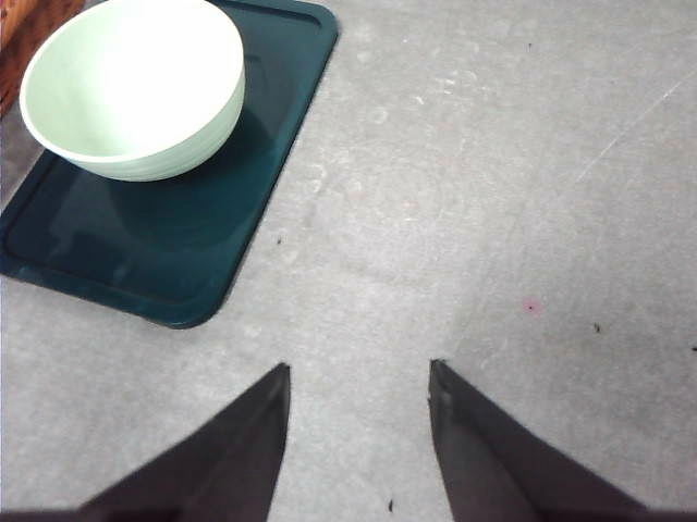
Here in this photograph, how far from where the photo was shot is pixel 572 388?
26.9 cm

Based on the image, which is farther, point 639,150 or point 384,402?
point 639,150

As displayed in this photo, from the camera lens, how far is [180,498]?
69 mm

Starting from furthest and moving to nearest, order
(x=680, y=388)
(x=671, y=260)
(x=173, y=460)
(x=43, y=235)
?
(x=43, y=235)
(x=671, y=260)
(x=680, y=388)
(x=173, y=460)

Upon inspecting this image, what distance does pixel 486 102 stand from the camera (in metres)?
0.350

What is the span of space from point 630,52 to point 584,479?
1.245 ft

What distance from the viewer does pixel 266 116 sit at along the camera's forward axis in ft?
1.155

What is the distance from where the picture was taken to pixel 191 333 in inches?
11.56

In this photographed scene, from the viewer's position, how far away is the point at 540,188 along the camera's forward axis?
32.0cm

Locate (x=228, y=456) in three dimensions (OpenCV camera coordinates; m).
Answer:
(-0.021, 0.032, 0.081)

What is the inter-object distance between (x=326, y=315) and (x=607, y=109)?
24.0 cm

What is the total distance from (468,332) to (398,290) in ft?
0.157

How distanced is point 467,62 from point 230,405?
33.6 cm

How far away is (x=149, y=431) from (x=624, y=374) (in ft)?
0.860

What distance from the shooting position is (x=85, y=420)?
0.277 meters

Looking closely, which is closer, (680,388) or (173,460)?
(173,460)

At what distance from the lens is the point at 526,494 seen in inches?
2.75

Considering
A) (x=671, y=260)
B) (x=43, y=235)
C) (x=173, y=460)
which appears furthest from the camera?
(x=43, y=235)

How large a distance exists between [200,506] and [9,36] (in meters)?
0.376

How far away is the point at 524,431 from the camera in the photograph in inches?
3.50

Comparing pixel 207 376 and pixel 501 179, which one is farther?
pixel 501 179

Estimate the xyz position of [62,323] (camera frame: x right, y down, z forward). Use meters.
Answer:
(-0.179, 0.039, 0.301)

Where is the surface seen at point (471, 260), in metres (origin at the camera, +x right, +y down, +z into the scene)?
(0.070, 0.000, 0.303)
